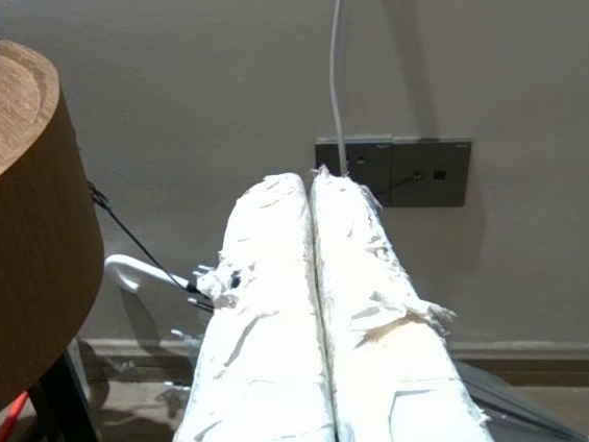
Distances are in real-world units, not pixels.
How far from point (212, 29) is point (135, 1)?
0.268ft

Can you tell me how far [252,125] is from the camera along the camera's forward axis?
75.1 cm

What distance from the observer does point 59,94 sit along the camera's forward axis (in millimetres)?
486

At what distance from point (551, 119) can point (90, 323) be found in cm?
68.1

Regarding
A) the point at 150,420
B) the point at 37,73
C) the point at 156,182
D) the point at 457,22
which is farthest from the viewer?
the point at 150,420

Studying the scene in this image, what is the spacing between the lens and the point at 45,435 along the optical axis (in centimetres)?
92.9

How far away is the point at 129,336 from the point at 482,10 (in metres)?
0.655

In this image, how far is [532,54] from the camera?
687 millimetres

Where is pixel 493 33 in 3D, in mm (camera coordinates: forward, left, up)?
(675, -193, 182)

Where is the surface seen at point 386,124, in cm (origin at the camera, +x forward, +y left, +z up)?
(74.4, -9.8, 10.3)

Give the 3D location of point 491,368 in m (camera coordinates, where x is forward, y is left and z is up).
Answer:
(0.958, -0.276, -0.211)

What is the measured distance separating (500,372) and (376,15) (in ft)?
1.816

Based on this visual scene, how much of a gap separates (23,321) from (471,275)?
601mm

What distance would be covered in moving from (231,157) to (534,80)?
33.4 centimetres

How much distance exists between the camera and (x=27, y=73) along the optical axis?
53.2 centimetres

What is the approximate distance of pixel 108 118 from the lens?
754 millimetres

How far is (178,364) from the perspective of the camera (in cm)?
99.8

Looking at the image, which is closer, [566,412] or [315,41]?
[315,41]

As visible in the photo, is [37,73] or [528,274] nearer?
[37,73]

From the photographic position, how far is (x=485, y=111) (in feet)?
2.388

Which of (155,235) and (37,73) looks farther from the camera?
(155,235)

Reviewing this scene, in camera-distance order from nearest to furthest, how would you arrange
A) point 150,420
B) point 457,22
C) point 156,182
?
point 457,22, point 156,182, point 150,420

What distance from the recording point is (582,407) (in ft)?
3.079
